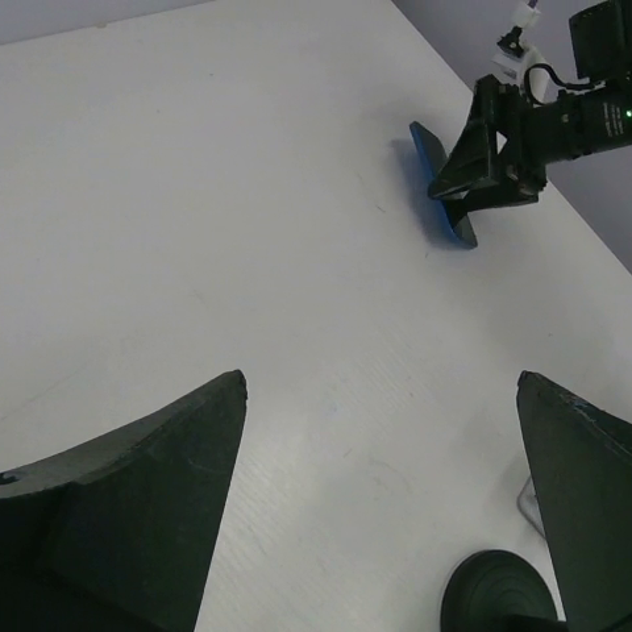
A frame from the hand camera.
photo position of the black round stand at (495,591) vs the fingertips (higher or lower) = lower
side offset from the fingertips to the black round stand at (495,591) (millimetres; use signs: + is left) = -90
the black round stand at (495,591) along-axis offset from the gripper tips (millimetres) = 14
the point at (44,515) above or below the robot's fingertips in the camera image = below
